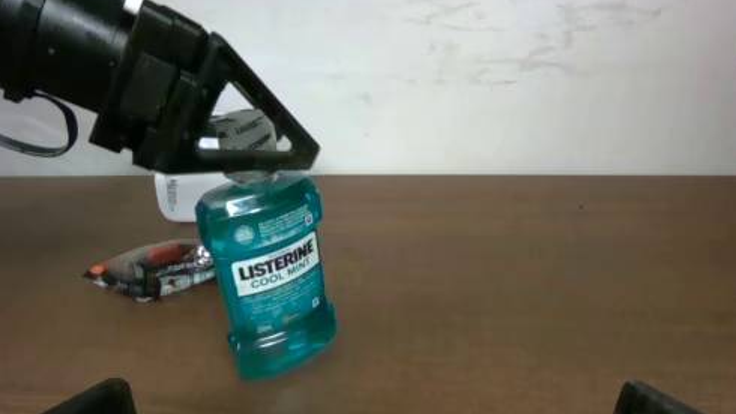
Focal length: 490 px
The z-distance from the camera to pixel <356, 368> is 13.1 inches.
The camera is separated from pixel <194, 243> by 18.2 inches.
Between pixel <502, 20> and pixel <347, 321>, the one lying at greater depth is pixel <502, 20>.
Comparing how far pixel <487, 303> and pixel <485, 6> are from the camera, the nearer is pixel <487, 303>.
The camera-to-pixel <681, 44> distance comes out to 21.1 inches.
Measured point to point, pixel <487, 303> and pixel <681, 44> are 15.1 inches apart.
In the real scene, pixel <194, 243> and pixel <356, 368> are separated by 8.6 inches, point to point.
